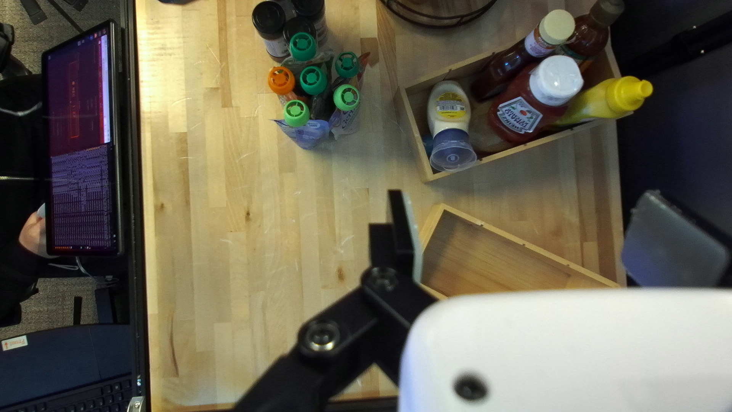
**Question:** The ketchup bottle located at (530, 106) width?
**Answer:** 0.072 meters

